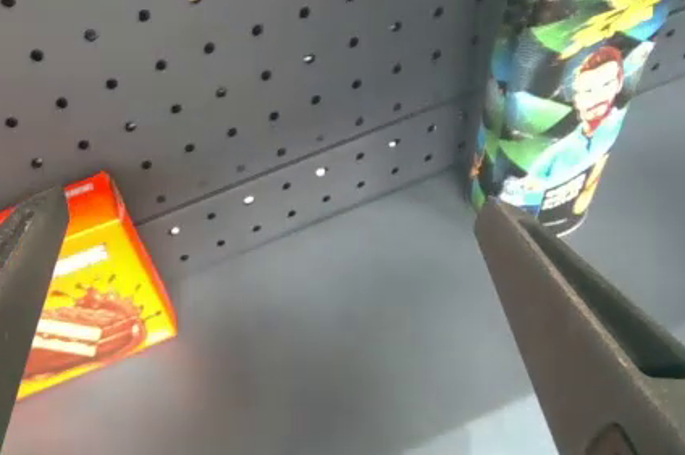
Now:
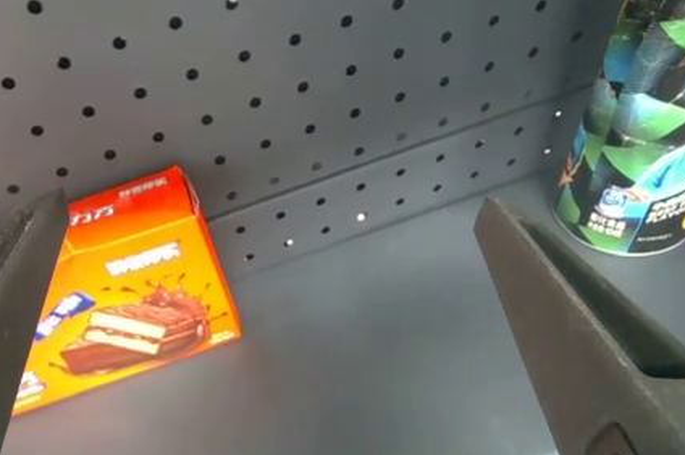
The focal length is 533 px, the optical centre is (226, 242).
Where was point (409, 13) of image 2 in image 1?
[316, 21]
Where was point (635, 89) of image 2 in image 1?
[518, 88]
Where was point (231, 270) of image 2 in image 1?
[166, 271]
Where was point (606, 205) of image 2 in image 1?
[508, 195]
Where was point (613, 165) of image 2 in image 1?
[508, 157]
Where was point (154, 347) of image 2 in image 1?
[91, 349]
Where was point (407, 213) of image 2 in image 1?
[335, 210]
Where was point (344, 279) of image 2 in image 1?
[276, 275]
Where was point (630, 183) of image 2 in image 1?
[524, 173]
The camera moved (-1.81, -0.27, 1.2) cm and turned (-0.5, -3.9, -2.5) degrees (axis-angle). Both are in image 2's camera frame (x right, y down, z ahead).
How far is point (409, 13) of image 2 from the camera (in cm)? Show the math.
In image 1: (316, 21)
Lens distortion: small
With the camera's turn undone = (316, 21) rotated by (0.5, 3.9, 2.5) degrees = (364, 17)
Shift in x = 364 − 409 = -45 px
Pixels from centre = 364 − 226 = 138 px
Depth = (focal length × move right − pixels from centre × move ahead) ÷ shift = (533 × (-1.81) − 138 × 1.2) ÷ (-45) = (-964.73 − 165.6) ÷ (-45) = -1130.33 ÷ (-45) = 25.1 cm
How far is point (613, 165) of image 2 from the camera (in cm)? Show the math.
In image 1: (508, 157)
Lens distortion: small
With the camera's turn undone = (508, 157) rotated by (0.5, 3.9, 2.5) degrees = (560, 162)
Shift in x = 560 − 613 = -53 px
Pixels from centre = 560 − 226 = 334 px
Depth = (focal length × move right − pixels from centre × move ahead) ÷ shift = (533 × (-1.81) − 334 × 1.2) ÷ (-53) = (-964.73 − 400.8) ÷ (-53) = -1365.53 ÷ (-53) = 25.8 cm
